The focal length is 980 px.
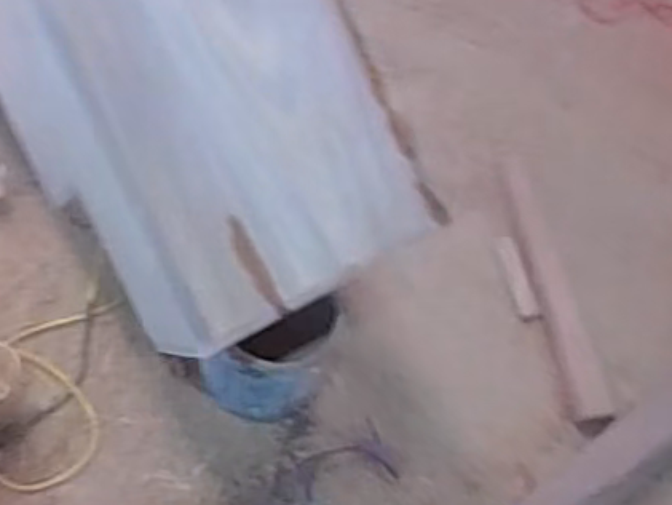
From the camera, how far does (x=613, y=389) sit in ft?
4.441

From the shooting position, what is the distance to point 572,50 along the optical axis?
1.634m

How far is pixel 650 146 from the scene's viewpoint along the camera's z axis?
158.1cm

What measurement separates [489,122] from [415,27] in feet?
0.678

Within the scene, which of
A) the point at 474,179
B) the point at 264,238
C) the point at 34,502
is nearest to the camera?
the point at 264,238

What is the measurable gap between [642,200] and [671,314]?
0.198 meters

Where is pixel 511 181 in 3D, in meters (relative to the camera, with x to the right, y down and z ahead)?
(0.271, -0.110, 1.520)

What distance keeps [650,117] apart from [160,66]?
3.129 ft

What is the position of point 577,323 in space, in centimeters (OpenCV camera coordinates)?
(34.6, 10.2, 141.4)

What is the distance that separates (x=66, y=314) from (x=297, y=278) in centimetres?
51.6

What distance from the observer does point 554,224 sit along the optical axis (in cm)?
149.6

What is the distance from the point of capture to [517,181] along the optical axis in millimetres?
1520

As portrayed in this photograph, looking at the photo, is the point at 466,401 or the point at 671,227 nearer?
the point at 466,401

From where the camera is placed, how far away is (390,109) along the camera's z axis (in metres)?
1.017

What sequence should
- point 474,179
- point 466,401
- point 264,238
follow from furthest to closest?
1. point 474,179
2. point 466,401
3. point 264,238

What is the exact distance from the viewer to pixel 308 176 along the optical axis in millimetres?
940

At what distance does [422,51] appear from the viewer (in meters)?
1.597

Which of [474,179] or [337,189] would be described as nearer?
[337,189]

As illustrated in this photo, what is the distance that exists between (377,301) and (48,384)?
1.528 feet

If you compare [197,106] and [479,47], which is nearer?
[197,106]

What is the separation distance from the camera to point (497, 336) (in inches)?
54.65

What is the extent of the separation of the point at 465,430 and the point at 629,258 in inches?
15.52

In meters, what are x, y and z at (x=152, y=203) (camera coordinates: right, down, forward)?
(-0.169, -0.045, 0.904)
